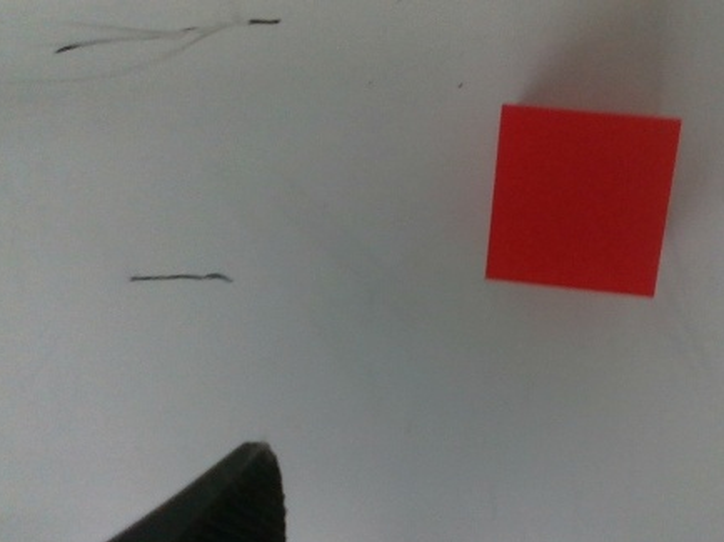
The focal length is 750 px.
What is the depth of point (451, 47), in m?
0.252
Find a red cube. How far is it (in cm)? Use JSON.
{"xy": [581, 199], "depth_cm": 20.4}
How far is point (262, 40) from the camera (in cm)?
25.7
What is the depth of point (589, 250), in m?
0.207
